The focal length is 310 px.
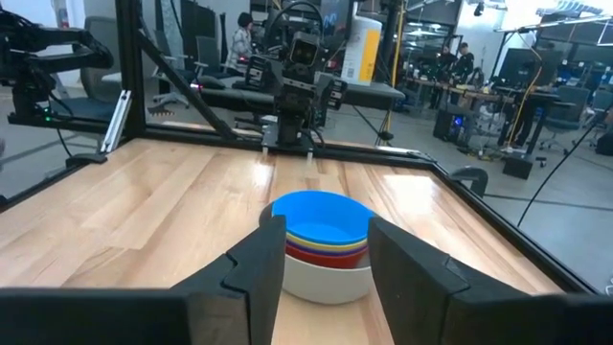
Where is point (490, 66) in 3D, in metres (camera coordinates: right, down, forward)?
(2.849, -1.639, 4.675)

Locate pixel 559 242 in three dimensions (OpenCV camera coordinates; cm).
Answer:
(204.4, 54.9, 244.5)

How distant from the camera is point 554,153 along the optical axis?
4.423m

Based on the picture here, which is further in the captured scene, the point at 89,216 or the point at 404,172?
the point at 404,172

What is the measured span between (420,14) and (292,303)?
19.184 feet

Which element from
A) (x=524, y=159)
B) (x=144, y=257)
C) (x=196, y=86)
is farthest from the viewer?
(x=524, y=159)

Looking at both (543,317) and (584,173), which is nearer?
(543,317)

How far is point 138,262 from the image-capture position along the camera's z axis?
1.145 feet

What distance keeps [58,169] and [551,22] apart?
5.654 m

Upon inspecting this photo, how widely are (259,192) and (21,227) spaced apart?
1.047 ft

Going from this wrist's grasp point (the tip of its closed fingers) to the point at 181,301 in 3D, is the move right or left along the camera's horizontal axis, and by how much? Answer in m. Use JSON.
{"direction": "left", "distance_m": 0.024}

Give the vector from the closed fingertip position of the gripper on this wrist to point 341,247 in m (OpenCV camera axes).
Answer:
(0.028, 0.056, 0.206)

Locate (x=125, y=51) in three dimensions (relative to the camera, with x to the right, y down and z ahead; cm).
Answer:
(-38.4, -26.5, 66.2)

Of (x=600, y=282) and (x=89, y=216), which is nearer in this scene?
(x=89, y=216)

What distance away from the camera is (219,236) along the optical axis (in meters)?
0.411

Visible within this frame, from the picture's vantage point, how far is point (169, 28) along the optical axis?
4088 millimetres

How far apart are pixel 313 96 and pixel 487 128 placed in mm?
4647

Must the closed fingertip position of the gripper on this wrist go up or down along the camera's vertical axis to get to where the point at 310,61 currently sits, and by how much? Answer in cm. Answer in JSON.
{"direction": "up", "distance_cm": 22.3}

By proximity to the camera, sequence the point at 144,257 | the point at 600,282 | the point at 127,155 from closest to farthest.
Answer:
1. the point at 144,257
2. the point at 127,155
3. the point at 600,282

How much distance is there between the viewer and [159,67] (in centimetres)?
69.1

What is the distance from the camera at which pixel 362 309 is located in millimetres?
323

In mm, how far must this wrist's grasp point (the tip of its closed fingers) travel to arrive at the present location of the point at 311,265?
191

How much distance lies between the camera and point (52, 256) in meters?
0.338

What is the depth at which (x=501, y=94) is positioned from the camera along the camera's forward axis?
12.622ft

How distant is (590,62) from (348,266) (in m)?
5.512

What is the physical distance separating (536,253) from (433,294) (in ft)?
1.662

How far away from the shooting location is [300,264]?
29.4cm
